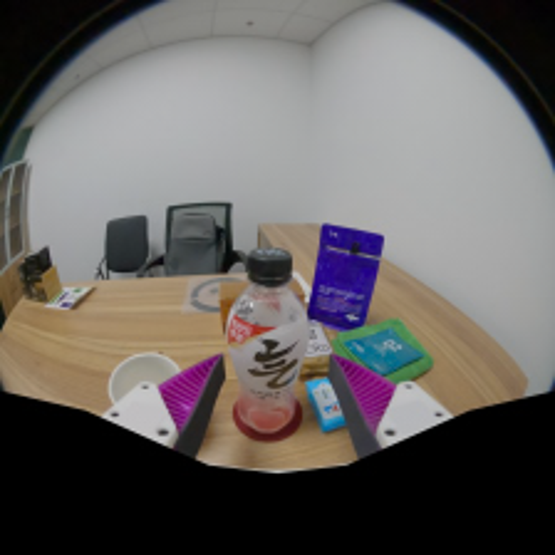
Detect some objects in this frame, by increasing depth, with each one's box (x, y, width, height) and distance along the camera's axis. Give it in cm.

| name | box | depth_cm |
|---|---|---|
| clear plastic bottle | [225, 248, 85, 193] | 14.4 |
| white bowl | [109, 352, 72, 52] | 20.6 |
| red round coaster | [233, 401, 69, 40] | 22.0 |
| small blue packet | [305, 377, 39, 54] | 25.3 |
| green cloth pouch | [332, 320, 102, 64] | 27.4 |
| small blue packet | [344, 330, 80, 47] | 30.1 |
| brown cardboard box | [221, 280, 86, 52] | 38.2 |
| purple pouch | [307, 223, 77, 107] | 38.8 |
| black chair | [139, 203, 106, 75] | 111.2 |
| black chair | [94, 216, 55, 64] | 122.1 |

